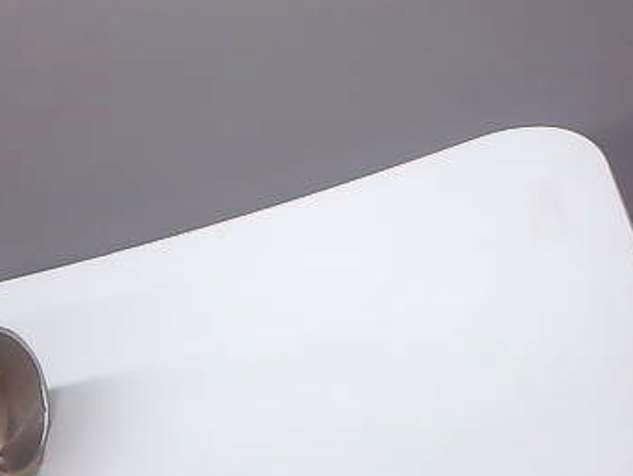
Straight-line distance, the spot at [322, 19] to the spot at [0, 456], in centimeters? 50.0 centimeters or so.
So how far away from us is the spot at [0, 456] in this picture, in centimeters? Roughly 40.3 centimeters from the viewpoint.
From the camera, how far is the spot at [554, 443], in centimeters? That's 32.8 centimeters.
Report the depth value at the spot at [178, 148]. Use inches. It's about 34.6 inches away.
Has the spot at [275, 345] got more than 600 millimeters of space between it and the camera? no
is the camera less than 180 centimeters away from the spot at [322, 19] yes
